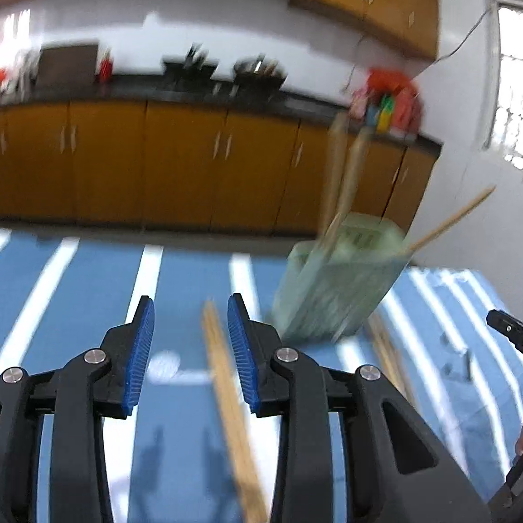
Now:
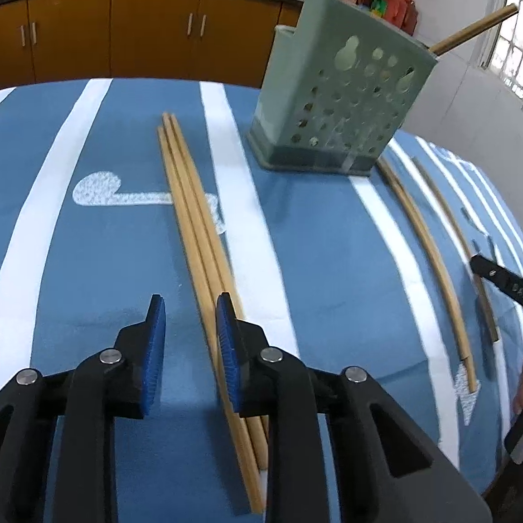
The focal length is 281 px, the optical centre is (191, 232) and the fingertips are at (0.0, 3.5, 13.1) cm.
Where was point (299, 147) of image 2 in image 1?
[301, 331]
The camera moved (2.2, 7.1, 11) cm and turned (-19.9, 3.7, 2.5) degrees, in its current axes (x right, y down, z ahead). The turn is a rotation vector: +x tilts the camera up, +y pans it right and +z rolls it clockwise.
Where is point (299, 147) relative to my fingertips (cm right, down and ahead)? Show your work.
Same point in image 1: (301, 331)
Lens distortion: too large to triangulate
Depth ~ 20.1 cm
Right of the camera ~ 8.5 cm
Down from the camera ~ -6.6 cm
From the fingertips = (right, down, depth) - fingertips = (8.5, -6.6, 20.1) - (0.0, 3.5, 13.1) = (8.5, -10.1, 7.0) cm
Between the fingers? no
